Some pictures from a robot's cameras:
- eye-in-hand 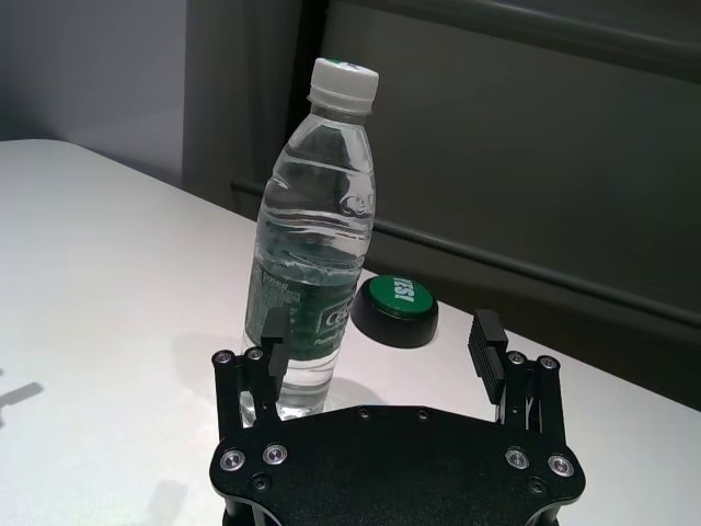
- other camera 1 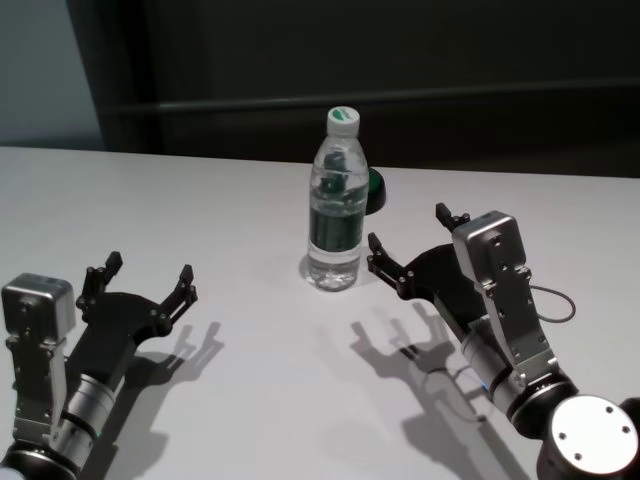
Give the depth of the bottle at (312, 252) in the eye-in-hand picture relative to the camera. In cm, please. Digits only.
22.8
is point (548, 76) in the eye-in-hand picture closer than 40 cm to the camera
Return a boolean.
False
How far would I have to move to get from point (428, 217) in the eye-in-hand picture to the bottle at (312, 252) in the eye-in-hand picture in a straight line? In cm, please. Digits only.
76.4
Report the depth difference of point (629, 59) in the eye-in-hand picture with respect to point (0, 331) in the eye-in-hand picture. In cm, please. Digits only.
23.8
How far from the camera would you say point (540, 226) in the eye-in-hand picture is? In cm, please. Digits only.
89.4
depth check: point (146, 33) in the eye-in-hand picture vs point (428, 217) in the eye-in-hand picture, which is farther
point (428, 217) in the eye-in-hand picture
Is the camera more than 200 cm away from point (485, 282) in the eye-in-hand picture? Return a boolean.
False
